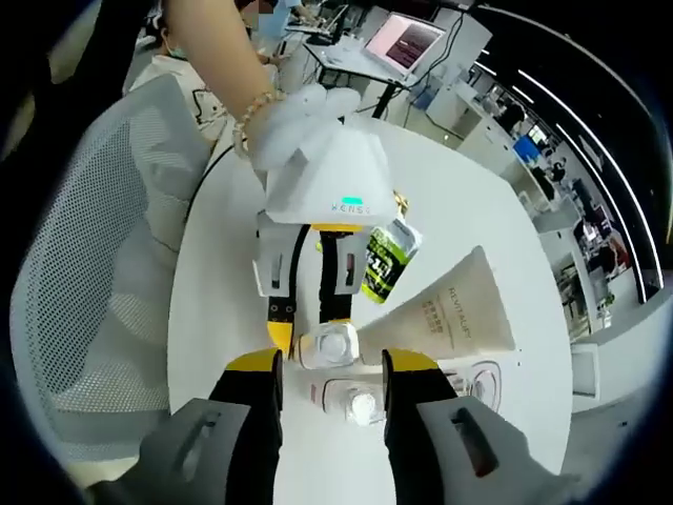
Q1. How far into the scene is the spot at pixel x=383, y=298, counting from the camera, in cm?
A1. 28.8cm

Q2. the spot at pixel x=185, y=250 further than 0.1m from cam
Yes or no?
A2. yes

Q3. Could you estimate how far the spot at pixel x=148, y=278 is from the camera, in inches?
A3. 8.1in

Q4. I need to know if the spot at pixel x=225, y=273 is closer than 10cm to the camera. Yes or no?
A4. no

